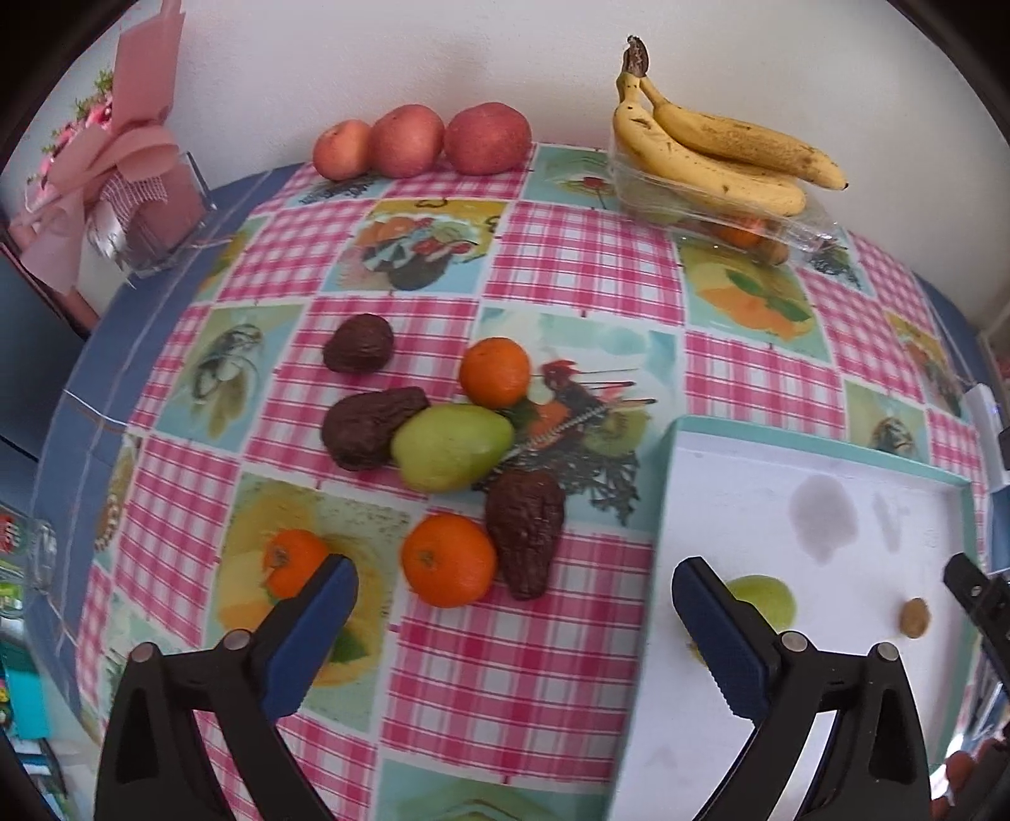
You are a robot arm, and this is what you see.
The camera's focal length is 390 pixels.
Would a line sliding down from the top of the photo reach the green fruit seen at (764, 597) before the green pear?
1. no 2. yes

1.

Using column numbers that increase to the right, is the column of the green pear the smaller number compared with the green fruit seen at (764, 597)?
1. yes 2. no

1.

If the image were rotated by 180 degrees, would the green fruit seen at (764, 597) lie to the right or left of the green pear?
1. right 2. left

2.

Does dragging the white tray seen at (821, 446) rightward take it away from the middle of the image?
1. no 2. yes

2.

